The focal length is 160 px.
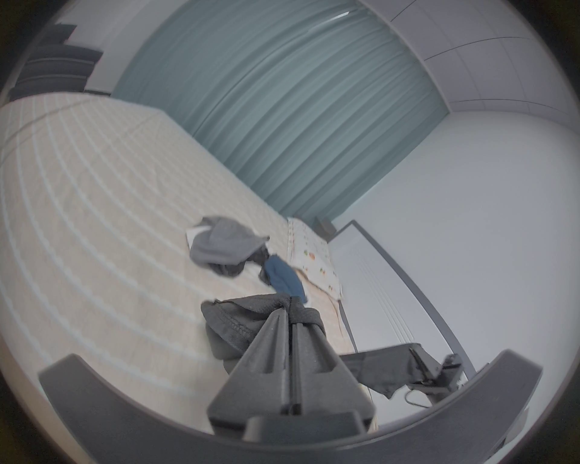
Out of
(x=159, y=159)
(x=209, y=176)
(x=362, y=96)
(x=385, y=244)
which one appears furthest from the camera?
(x=362, y=96)

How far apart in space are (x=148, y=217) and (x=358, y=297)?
105.7 centimetres

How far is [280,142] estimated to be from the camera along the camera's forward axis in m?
1.36

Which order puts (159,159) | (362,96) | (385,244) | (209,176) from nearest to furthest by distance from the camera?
(159,159)
(209,176)
(385,244)
(362,96)

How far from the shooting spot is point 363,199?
1568 millimetres

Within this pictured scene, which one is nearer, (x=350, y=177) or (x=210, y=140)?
(x=210, y=140)

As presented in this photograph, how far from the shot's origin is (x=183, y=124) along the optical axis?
1.20 m

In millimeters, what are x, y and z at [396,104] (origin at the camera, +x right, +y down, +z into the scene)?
(1143, -1354, 1169)

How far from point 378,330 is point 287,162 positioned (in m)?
1.50

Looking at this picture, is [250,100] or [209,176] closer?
[209,176]

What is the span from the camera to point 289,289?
547 mm

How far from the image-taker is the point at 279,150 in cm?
139.2

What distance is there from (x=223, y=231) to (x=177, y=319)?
269 mm

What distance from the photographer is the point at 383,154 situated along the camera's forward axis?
1425 millimetres

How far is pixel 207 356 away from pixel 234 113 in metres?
1.70

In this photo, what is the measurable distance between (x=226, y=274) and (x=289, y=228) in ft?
2.74

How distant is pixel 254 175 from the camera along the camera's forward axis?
4.882ft

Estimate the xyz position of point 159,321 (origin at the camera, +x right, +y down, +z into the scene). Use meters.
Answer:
(-0.256, 0.179, 0.226)

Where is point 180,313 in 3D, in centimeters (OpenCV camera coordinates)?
(-23.6, 17.9, 27.4)

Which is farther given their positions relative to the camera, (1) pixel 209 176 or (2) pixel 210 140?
(2) pixel 210 140

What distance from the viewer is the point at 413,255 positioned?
2.508 ft

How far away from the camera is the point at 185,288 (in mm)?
325

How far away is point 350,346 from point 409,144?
202.9 cm
